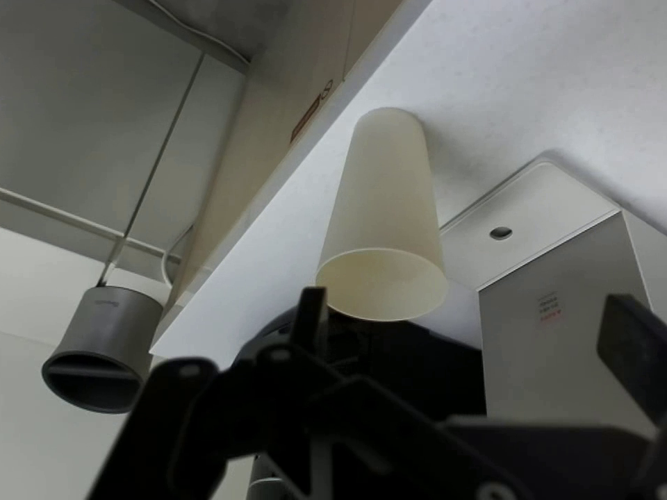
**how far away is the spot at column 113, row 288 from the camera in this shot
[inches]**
About 37.0in

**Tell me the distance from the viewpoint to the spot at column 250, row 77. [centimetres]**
About 123.4cm

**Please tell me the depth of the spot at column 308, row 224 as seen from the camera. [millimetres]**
About 531mm

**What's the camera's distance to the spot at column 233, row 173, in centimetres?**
About 86.7cm

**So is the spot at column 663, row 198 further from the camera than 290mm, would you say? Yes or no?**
Yes

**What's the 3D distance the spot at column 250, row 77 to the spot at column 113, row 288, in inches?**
About 23.5in

